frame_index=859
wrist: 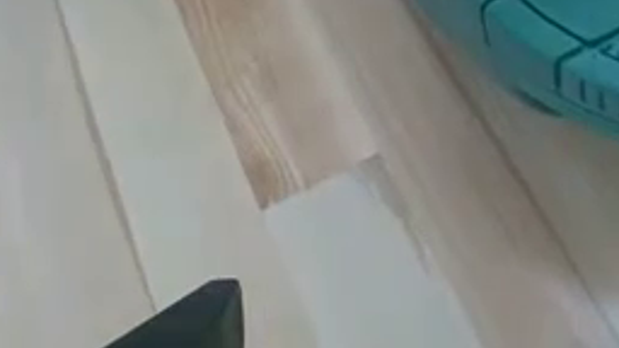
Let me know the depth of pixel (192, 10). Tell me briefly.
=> It's about 310mm away.
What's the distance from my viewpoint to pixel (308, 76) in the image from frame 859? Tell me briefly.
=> About 282mm from the camera.
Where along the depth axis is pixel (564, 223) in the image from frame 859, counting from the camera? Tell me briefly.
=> Roughly 234mm from the viewpoint.
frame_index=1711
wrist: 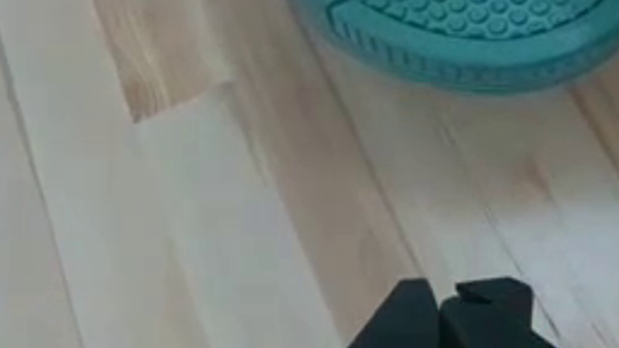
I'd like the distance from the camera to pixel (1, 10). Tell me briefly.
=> Roughly 362mm.
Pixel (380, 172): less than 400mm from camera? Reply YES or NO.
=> YES.
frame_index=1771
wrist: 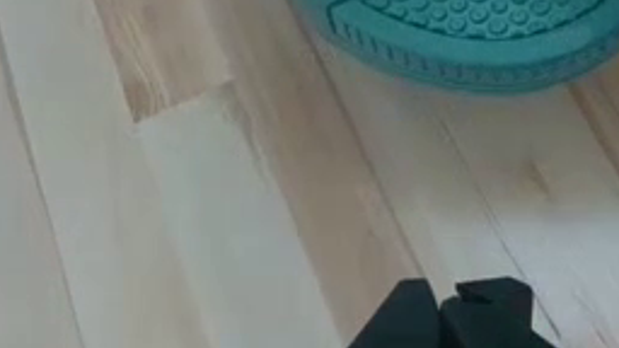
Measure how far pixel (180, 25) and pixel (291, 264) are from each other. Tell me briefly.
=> I get 118mm.
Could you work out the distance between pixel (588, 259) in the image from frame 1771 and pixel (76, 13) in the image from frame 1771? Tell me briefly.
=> I'd say 238mm.
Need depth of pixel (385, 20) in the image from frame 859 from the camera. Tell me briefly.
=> The camera is 283mm from pixel (385, 20) in the image from frame 859.
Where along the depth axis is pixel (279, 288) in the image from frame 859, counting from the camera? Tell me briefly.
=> Around 250mm.
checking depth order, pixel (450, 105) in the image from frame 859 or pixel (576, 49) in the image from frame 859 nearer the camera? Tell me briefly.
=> Pixel (576, 49) in the image from frame 859 is nearer.
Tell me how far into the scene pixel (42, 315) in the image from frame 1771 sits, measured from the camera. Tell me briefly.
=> Maybe 302mm.
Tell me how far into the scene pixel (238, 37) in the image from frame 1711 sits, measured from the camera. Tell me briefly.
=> About 328mm.
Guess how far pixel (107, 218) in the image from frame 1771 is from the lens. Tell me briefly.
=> Estimated at 311mm.
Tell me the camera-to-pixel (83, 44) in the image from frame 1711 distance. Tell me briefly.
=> Roughly 345mm.
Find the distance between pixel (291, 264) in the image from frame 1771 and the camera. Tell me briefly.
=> Somewhere near 287mm.
